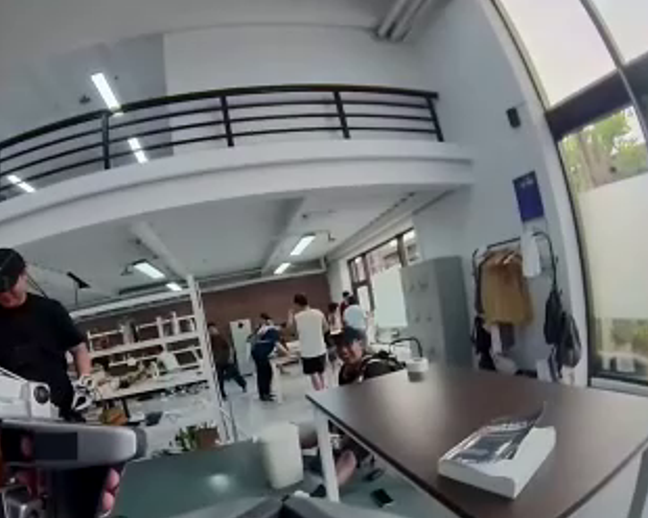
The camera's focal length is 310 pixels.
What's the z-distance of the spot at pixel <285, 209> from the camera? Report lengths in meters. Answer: approx. 4.611 meters
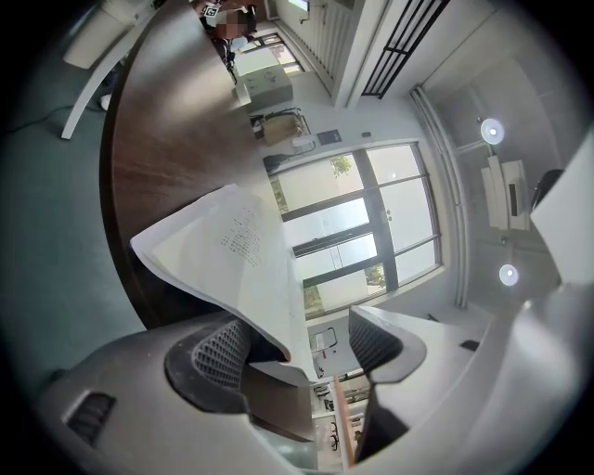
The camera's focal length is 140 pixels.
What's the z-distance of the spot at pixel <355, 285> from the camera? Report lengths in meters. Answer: approx. 3.193 meters
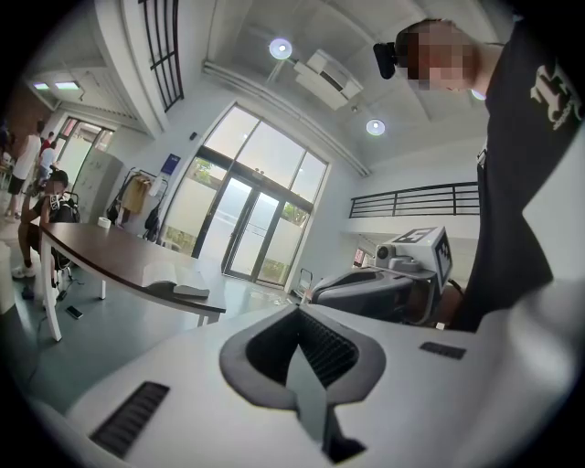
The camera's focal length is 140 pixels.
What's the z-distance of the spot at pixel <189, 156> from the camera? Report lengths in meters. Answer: approx. 2.450 meters
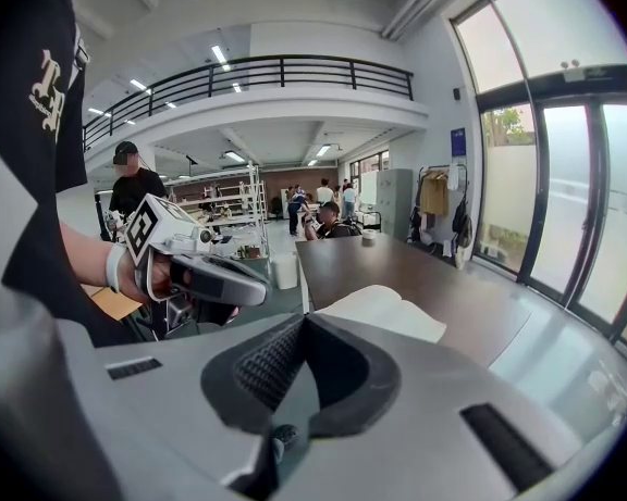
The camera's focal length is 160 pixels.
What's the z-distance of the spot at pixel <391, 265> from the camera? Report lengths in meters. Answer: approx. 0.854 meters
